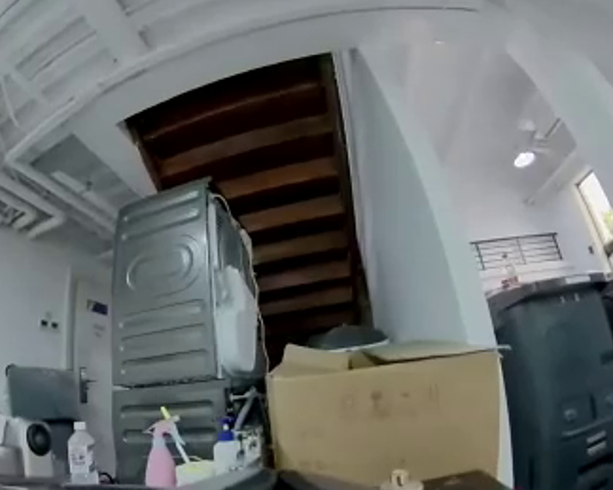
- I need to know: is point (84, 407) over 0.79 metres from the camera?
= yes
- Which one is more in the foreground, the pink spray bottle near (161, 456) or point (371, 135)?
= pink spray bottle near (161, 456)
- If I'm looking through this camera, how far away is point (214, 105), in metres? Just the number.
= 1.70
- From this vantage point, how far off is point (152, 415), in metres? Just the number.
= 0.80
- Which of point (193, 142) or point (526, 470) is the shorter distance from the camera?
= point (526, 470)
